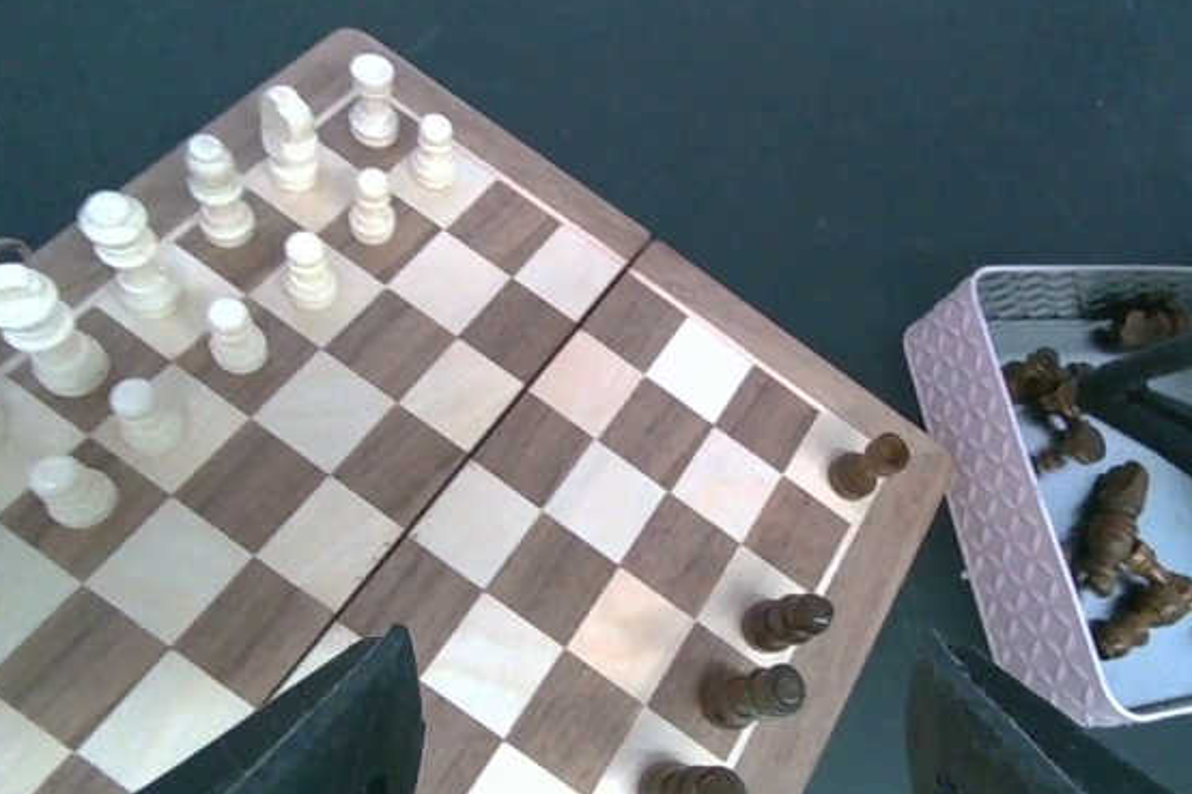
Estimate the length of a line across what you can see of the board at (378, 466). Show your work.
Actual span ≈ 28.9 cm
Opposite edges: (34, 448), (939, 497)
Apparent span = √((939 - 34)² + (497 - 448)²) = 906 px
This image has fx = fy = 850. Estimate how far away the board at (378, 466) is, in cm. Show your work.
Distance = focal length × actual span / apparent span = 850 × 28.9 / 906 = 27.1 cm
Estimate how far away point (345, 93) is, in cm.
30.8
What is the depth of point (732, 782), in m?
0.202
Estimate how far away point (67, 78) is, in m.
0.307
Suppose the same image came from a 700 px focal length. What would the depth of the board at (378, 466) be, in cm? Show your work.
Distance = focal length × actual span / apparent span = 700 × 28.9 / 906 = 22.3 cm
